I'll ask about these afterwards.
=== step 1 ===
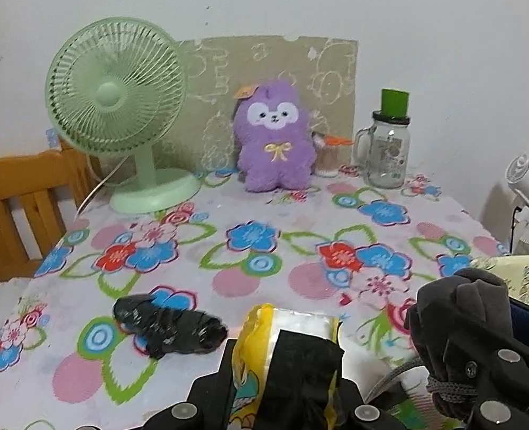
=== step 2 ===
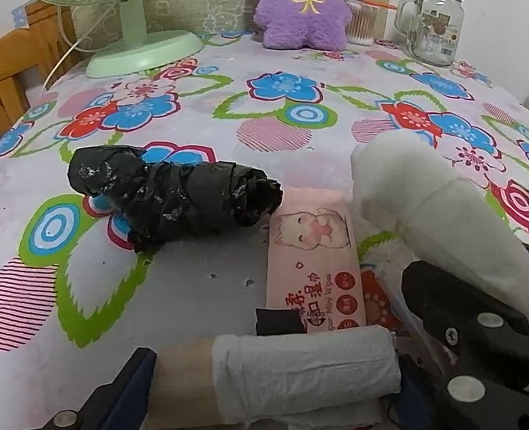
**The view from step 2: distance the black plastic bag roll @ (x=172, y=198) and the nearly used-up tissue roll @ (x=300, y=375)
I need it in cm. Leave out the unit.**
9.6

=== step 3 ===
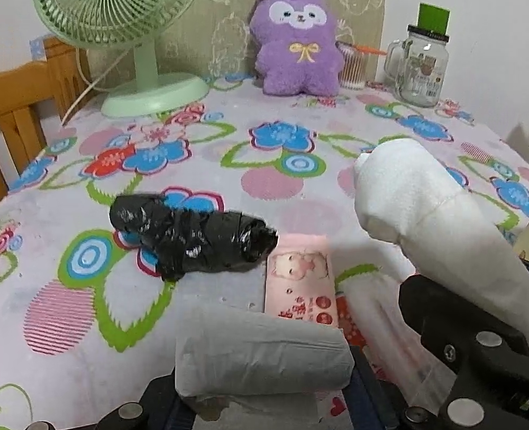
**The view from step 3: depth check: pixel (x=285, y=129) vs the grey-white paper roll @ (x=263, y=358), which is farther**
pixel (x=285, y=129)

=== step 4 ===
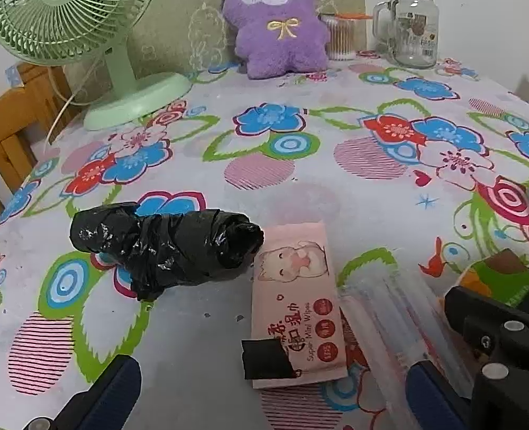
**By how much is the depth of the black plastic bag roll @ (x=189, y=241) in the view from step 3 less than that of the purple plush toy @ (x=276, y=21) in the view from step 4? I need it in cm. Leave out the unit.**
20.7

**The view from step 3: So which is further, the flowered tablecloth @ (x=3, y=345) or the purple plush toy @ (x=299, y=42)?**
purple plush toy

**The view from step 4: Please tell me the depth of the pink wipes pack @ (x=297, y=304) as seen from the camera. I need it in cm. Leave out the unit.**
14.1

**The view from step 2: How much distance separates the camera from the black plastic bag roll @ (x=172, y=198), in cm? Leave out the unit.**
14.6

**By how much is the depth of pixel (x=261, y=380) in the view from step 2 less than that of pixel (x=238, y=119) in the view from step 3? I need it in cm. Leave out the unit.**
30.7

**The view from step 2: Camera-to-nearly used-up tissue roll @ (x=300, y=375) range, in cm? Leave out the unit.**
9.1

